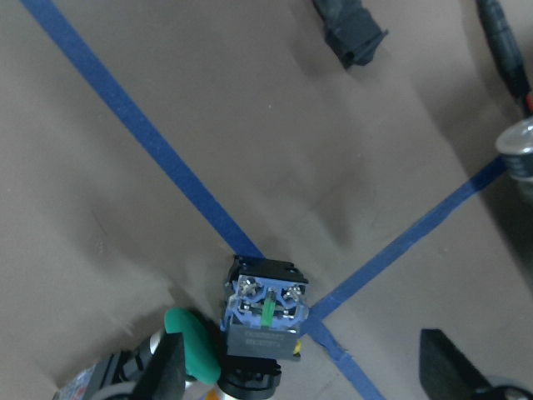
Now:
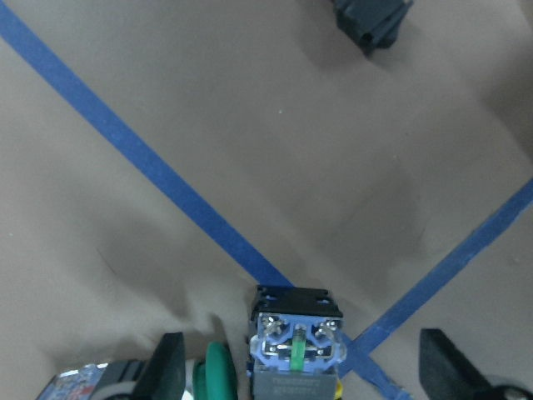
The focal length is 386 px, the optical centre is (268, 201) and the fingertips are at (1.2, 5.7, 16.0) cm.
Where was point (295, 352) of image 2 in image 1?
[266, 310]
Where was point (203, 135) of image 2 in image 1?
[201, 118]
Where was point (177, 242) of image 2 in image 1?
[167, 211]
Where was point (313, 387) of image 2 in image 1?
[278, 341]
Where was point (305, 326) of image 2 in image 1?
[276, 288]
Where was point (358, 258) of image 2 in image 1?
[321, 239]
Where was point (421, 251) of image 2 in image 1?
[372, 236]
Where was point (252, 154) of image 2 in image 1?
[242, 140]
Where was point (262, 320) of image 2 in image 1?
[241, 282]
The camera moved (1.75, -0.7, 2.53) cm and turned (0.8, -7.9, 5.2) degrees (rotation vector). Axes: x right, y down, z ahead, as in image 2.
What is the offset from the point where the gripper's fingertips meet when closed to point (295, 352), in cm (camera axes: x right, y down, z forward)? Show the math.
Same point in image 1: (266, 310)
Lens distortion: small
Without the rotation = (266, 310) rotated by (-0.8, 7.9, -5.2) degrees = (330, 314)
Disparity in y = 314 - 352 = -38 px
Pixels from centre = 314 - 201 = 113 px
Depth = (focal length * move down - pixels from centre * move ahead) / disparity = (386 * (-0.7) - 113 * 2.53) / (-38) = (-270.2 - 285.89) / (-38) = -556.09 / (-38) = 14.6 cm
Right of the camera = (x - centre x) * depth / focal length = (295 - 268) * 14.6 / 386 = 1.0 cm
Down from the camera = (y - centre y) * depth / focal length = (352 - 201) * 14.6 / 386 = 5.7 cm
From the fingertips = (right, down, depth) - fingertips = (1.0, 5.7, 14.6) - (1.2, 5.7, 16.0) = (-0.2, 0.0, -1.4) cm
Between the fingers? yes
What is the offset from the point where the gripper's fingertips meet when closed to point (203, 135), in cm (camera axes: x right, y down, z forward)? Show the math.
Same point in image 1: (201, 118)
Lens distortion: small
Without the rotation = (201, 118) rotated by (-0.8, 7.9, -5.2) degrees = (248, 129)
Disparity in x = 248 - 203 = 45 px
Pixels from centre = 248 - 268 = -20 px
Depth = (focal length * move right - pixels from centre * move ahead) / disparity = (386 * 1.75 - (-20) * 2.53) / 45 = (675.5 - (-50.6)) / 45 = 726.1 / 45 = 16.1 cm
Right of the camera = (x - centre x) * depth / focal length = (203 - 268) * 16.1 / 386 = -2.7 cm
Down from the camera = (y - centre y) * depth / focal length = (135 - 201) * 16.1 / 386 = -2.8 cm
From the fingertips = (right, down, depth) - fingertips = (-2.7, -2.8, 16.1) - (1.2, 5.7, 16.0) = (-3.9, -8.5, 0.1) cm
Between the fingers? no
